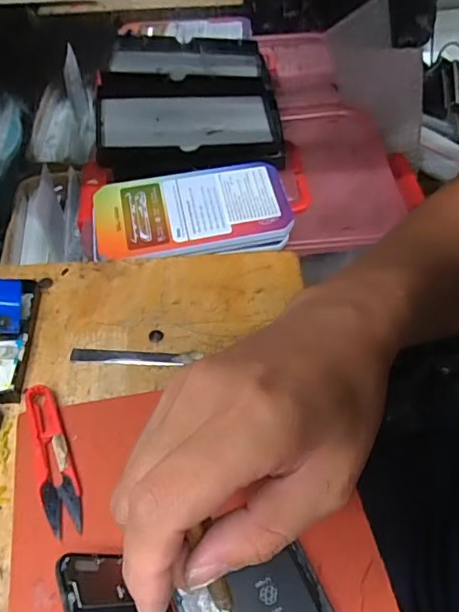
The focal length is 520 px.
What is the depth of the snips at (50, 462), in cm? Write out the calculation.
Endpoints: (40, 384), (78, 532)
Actual size ~ 9.6 cm
Size in the image = sqrt((78 - 40)**2 + (532 - 384)**2) = 153 px
Depth = focal length * actual size / size in the image = 520 * 9.6 / 153 = 32.6 cm
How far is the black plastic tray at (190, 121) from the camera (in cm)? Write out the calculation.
Endpoints: (96, 126), (281, 126)
Actual size ~ 19.2 cm
Size in the image = 281 - 96 = 185 px
Depth = focal length * actual size / size in the image = 520 * 19.2 / 185 = 54.0 cm
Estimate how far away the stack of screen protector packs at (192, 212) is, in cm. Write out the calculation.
Endpoints: (92, 219), (291, 205)
Actual size ~ 18.6 cm
Size in the image = sqrt((291 - 92)**2 + (219 - 205)**2) = 199 px
Depth = focal length * actual size / size in the image = 520 * 18.6 / 199 = 48.6 cm
